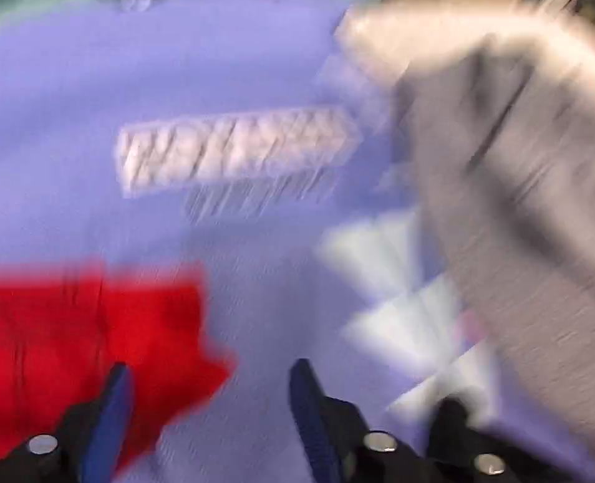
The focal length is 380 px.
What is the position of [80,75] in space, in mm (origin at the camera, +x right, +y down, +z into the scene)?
(-148, -125, 226)

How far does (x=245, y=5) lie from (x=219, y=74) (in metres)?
0.125

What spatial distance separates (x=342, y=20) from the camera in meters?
0.403

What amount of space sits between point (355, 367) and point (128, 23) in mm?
308

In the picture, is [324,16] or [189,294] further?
[324,16]

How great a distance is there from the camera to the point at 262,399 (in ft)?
0.545

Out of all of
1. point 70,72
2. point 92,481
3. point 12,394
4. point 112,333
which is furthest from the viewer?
point 70,72

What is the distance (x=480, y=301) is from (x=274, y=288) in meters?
0.150

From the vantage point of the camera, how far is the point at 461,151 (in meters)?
0.270

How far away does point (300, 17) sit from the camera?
371mm

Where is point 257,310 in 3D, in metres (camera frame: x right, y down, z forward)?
(-0.020, 0.035, 0.194)

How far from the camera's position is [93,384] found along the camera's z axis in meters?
0.138

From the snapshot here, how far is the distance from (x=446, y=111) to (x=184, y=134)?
0.202 meters

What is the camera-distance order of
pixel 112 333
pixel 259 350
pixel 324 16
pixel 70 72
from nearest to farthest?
pixel 112 333
pixel 259 350
pixel 70 72
pixel 324 16

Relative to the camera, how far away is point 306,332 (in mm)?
197

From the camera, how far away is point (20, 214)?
168mm

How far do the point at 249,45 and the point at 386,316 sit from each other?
0.835ft

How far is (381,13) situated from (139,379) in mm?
431

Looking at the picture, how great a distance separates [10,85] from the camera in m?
0.199

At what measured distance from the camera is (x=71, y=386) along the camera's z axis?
133 millimetres

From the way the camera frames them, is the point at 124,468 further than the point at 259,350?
No

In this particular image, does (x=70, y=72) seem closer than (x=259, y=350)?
No

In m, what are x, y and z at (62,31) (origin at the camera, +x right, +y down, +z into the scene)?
(-0.175, -0.176, 0.232)
